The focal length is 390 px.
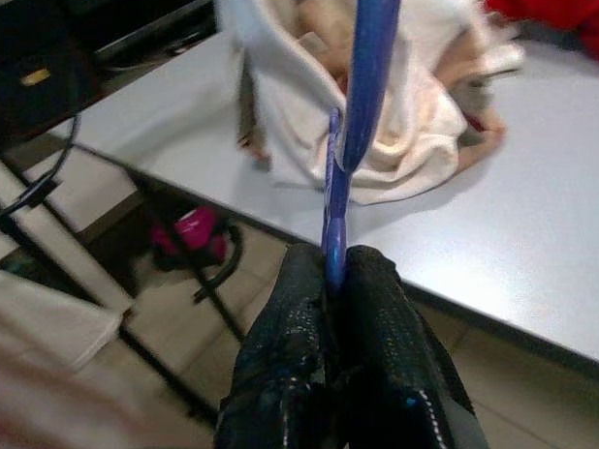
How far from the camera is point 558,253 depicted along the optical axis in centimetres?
20.6

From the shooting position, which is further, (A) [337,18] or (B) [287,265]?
(A) [337,18]

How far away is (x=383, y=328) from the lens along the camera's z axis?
0.210 feet

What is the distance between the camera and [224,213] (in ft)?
1.06

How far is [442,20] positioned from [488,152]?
0.10 meters

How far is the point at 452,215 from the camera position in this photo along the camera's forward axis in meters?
0.24

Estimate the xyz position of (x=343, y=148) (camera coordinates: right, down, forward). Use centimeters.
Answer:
(0.8, -1.4, 7.5)

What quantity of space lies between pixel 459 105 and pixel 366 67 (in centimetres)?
26.6

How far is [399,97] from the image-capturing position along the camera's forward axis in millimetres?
273

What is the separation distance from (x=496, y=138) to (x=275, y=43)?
16.8 centimetres

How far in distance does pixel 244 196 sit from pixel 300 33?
0.13 m

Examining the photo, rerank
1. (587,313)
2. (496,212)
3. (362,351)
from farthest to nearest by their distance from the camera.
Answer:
(496,212)
(587,313)
(362,351)

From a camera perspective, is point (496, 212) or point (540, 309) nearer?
point (540, 309)

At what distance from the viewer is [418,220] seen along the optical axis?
250mm

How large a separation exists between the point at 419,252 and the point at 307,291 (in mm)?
175

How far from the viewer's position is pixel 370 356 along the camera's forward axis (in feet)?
0.20

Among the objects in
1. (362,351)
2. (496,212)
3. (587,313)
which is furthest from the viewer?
(496,212)

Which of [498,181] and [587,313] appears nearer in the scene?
[587,313]

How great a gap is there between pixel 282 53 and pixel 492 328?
0.641 feet

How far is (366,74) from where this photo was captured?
0.07 meters

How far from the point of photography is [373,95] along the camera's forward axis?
0.07 meters

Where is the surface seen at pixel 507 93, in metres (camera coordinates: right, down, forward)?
(0.170, -0.107, 0.322)

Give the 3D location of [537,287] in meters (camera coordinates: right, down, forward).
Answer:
(0.117, 0.031, 0.195)
